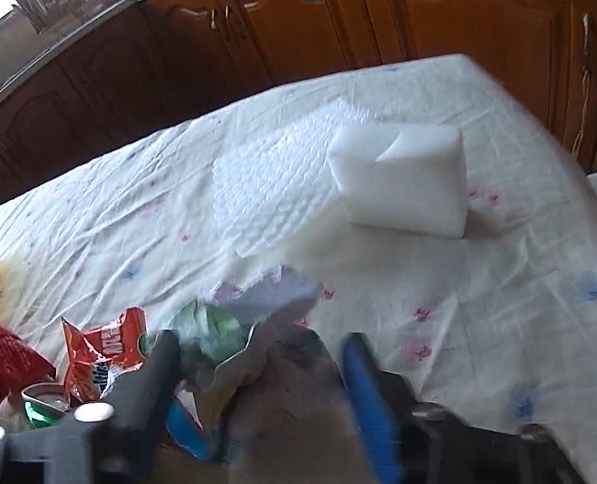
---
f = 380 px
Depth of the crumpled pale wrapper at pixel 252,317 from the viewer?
121 millimeters
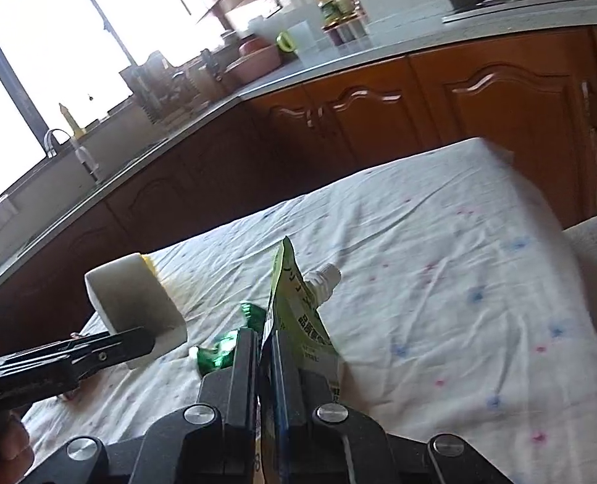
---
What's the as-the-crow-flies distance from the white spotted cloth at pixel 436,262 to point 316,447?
271 millimeters
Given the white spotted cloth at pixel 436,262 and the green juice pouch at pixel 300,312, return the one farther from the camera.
the white spotted cloth
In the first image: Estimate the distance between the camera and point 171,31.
1075 millimeters
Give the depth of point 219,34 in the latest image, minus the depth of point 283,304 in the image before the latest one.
1901 millimeters
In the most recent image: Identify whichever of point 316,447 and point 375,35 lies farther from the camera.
point 375,35
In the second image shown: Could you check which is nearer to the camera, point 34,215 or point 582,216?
point 582,216
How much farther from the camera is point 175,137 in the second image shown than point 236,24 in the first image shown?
537 millimeters
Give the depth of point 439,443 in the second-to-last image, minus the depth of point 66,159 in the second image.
-1499 millimeters
